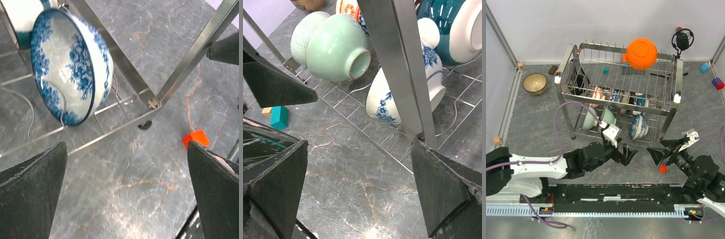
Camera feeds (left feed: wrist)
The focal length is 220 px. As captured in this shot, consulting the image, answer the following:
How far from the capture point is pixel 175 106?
36.0 centimetres

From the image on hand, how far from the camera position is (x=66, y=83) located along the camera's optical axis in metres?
0.25

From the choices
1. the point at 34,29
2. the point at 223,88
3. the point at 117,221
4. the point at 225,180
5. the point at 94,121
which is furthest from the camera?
the point at 223,88

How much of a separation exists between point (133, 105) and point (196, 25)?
281mm

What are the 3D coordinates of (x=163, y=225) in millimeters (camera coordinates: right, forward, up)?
(56, 270, -135)

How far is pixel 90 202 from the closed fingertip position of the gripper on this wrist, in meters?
0.15

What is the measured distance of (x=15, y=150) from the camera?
268mm

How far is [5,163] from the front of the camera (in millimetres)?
259

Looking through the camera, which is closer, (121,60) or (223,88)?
(121,60)

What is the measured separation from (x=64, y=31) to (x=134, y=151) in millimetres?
177

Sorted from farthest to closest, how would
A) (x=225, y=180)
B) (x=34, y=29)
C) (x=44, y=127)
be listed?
1. (x=44, y=127)
2. (x=34, y=29)
3. (x=225, y=180)

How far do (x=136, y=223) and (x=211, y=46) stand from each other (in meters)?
0.22

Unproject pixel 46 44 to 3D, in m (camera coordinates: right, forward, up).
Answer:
(-0.084, 0.251, 0.086)

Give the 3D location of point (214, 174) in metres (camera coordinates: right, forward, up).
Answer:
(0.045, 0.099, -0.026)

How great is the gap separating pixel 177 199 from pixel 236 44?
20.6 cm

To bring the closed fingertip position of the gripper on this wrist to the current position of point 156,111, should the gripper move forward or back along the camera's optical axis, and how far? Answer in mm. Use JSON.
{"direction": "forward", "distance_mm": 120}

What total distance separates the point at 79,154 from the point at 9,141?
0.283 ft

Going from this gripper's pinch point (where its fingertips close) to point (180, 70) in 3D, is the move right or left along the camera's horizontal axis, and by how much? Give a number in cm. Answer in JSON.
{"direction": "right", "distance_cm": 5.7}

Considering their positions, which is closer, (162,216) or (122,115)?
(162,216)

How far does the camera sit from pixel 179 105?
1.190ft

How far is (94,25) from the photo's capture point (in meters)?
0.31

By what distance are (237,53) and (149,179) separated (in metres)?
0.19

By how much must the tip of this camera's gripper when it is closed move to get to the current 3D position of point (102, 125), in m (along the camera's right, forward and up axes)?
(-0.029, 0.162, 0.010)

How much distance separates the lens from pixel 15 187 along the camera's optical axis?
83 mm

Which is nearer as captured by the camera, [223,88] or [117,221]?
[117,221]

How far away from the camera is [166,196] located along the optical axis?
0.29 meters

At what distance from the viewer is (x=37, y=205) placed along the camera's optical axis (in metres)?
0.10
